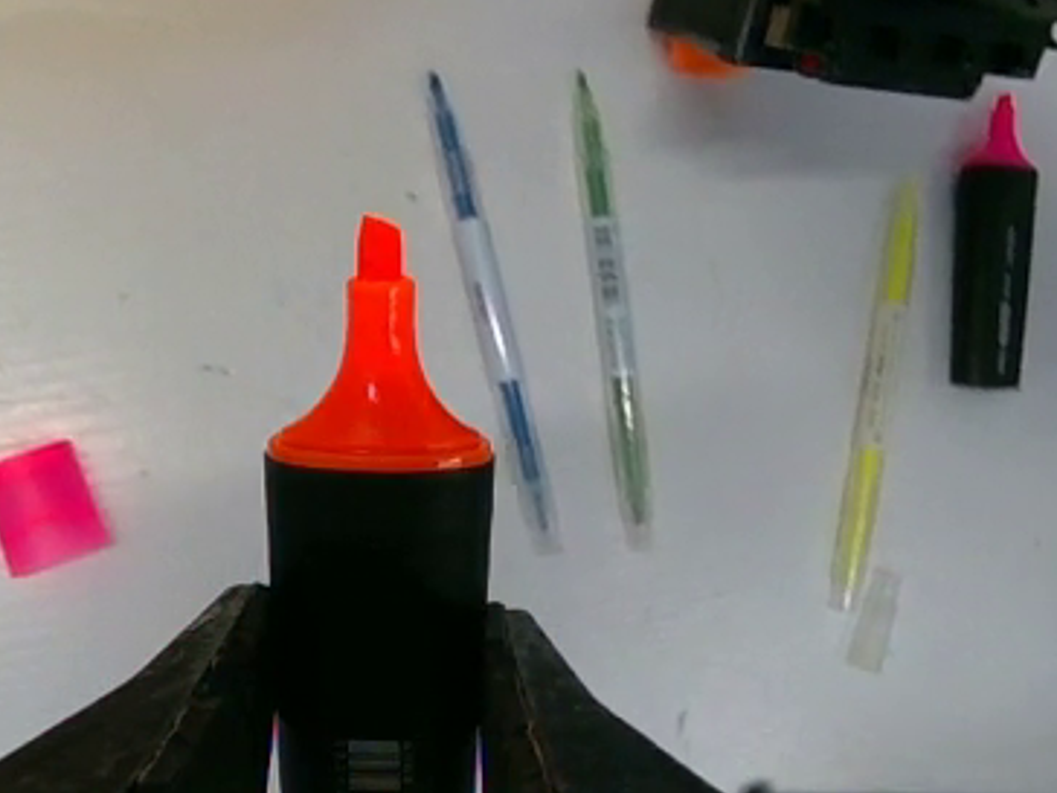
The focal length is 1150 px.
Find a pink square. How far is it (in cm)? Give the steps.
Position in the image: (39, 501)
Edges: (26, 454), (63, 561)
Size in pixels = √((63 - 26)² + (561 - 454)²) = 113 px
Actual size ≈ 3.0 cm
Depth = focal length × actual size / size in pixels = 1150 × 3.0 / 113 = 30.5 cm
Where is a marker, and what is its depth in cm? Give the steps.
Position in the image: (381, 483)
Edges: (271, 598), (486, 598)
Size in pixels = 486 - 271 = 215 px
Actual size ≈ 2.6 cm
Depth = focal length × actual size / size in pixels = 1150 × 2.6 / 215 = 13.9 cm
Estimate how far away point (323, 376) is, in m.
0.327
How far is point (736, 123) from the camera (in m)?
0.362
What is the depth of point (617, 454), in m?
0.350
